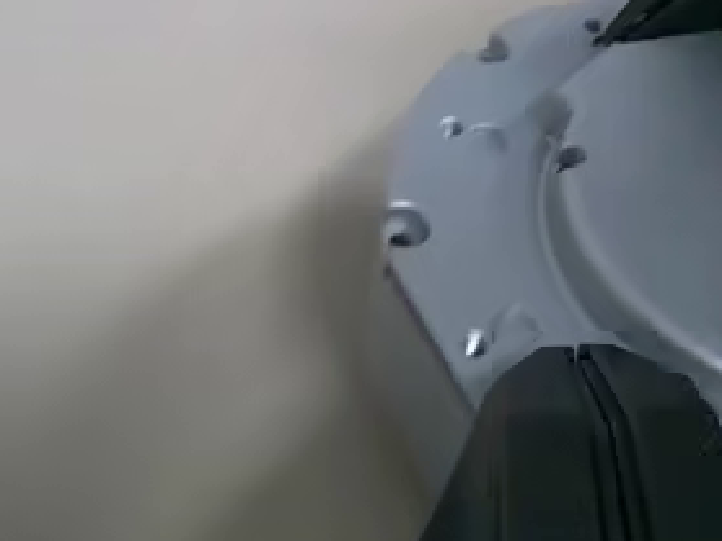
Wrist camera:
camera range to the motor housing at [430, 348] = 11.0 cm
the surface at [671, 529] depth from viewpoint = 6.3 cm
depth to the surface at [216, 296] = 15.8 cm
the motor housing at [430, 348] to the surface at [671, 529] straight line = 4.9 cm
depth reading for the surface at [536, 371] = 9.2 cm
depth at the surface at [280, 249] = 16.5 cm
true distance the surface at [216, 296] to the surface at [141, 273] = 1.2 cm
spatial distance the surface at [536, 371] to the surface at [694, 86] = 5.8 cm
